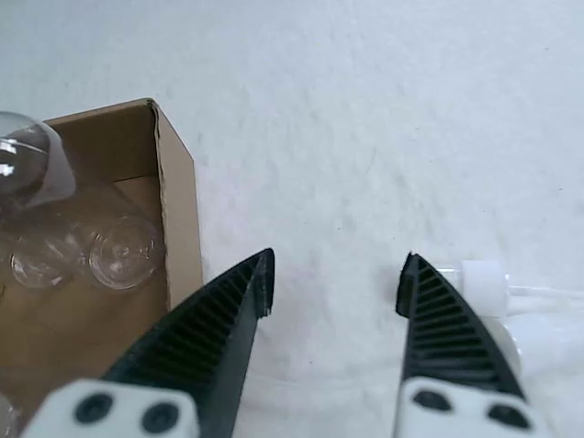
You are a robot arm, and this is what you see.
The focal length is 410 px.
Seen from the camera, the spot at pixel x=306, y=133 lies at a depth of twenty-three centimetres.
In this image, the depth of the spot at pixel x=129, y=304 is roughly twenty-one centimetres.
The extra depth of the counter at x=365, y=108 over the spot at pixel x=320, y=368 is five centimetres.
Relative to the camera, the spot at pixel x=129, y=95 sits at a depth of twenty-six centimetres.
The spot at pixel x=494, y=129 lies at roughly twenty-two centimetres from the camera.
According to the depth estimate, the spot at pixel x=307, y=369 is eighteen centimetres from the camera.
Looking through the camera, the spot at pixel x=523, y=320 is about seventeen centimetres away.
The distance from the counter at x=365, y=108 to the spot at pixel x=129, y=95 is fifteen centimetres.
